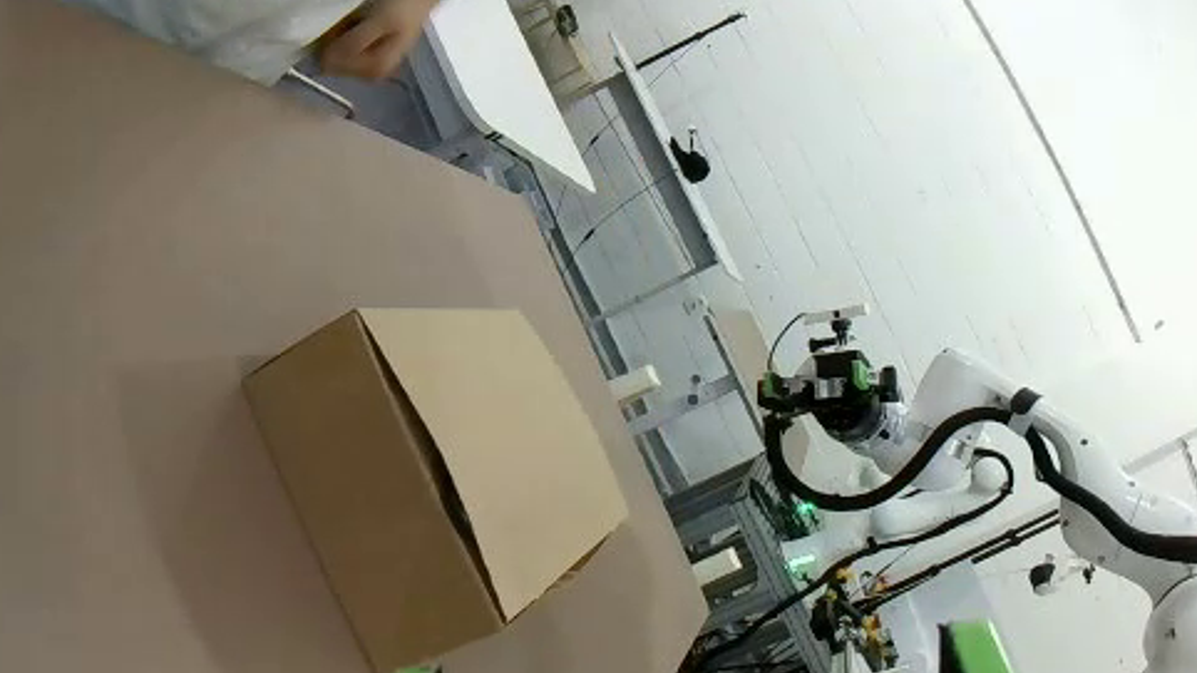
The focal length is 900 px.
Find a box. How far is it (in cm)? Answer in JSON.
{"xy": [433, 443], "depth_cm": 45.0}
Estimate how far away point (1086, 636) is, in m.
3.87
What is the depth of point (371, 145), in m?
0.76
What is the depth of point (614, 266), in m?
4.12
